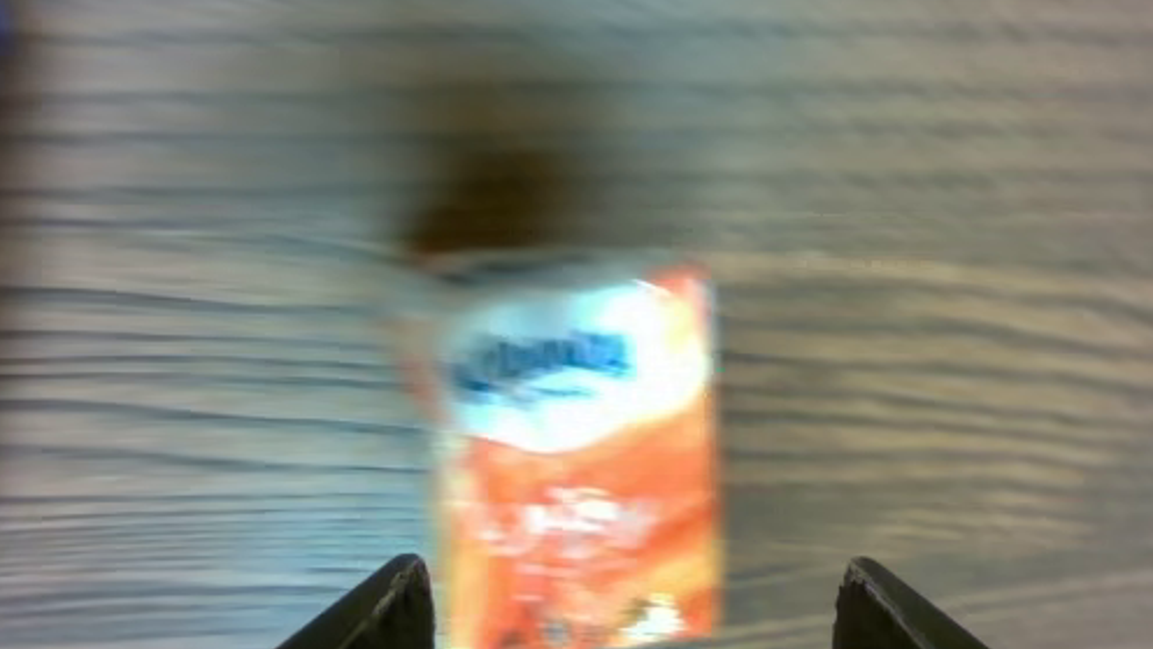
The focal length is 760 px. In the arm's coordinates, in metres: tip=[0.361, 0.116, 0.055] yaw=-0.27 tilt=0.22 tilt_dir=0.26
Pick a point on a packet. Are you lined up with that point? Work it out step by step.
Packet: pixel (556, 340)
Going straight down, the gripper lands at: (593, 468)
Offset right in the image ~ -0.005 m
Offset up in the image ~ 0.021 m
Image right, in the arm's axes = (cos(yaw), sin(yaw)) = (cos(-0.27), sin(-0.27)) = (0.964, -0.267)
Image up, in the arm's axes = (-sin(yaw), cos(yaw)) = (0.267, 0.964)
Move = offset right * image right + offset up * image up = -0.005 * (0.964, -0.267) + 0.021 * (0.267, 0.964) = (0.001, 0.022) m
Target = tip + move = (0.361, 0.116) + (0.001, 0.022) = (0.362, 0.138) m
Length of the move = sqrt(0.001**2 + 0.022**2) = 0.022 m
Lined up (within 0.02 m)? 0.022 >= 0.02, so no
